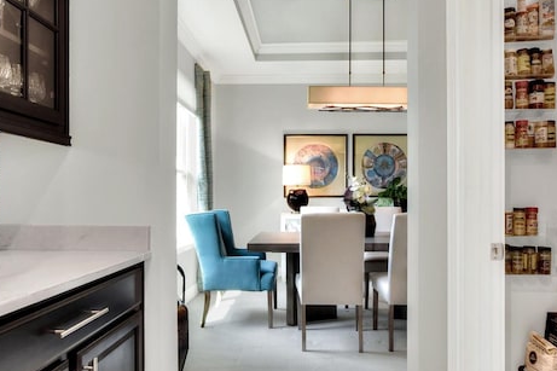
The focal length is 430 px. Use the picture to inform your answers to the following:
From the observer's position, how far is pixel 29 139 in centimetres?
176

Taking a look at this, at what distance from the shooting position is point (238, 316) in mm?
4027

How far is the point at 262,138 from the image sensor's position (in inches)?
232

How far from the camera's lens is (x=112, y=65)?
5.91 ft

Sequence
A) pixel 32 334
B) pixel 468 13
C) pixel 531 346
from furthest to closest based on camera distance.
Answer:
1. pixel 531 346
2. pixel 468 13
3. pixel 32 334

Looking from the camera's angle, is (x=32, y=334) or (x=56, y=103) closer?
(x=32, y=334)

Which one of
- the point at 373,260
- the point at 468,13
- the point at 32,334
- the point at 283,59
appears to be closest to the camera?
the point at 32,334

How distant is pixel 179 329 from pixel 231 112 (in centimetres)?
371

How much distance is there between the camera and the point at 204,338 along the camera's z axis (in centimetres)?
340

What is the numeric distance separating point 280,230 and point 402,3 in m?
3.01

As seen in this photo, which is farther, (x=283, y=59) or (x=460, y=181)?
(x=283, y=59)

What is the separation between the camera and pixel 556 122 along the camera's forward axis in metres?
1.81

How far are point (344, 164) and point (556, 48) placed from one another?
403 cm

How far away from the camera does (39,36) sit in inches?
64.9

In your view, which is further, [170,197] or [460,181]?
[170,197]

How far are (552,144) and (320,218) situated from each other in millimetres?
1637

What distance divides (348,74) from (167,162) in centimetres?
446

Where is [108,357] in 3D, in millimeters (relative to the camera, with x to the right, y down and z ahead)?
(-563, 568, 1432)

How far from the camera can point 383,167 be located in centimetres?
583

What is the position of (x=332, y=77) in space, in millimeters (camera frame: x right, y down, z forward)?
(735, -1449, 5869)

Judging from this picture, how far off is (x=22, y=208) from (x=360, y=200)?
2.85 m

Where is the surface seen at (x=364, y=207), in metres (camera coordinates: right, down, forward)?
(0.79, 0.20, 4.01)

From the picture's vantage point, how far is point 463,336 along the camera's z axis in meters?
1.51
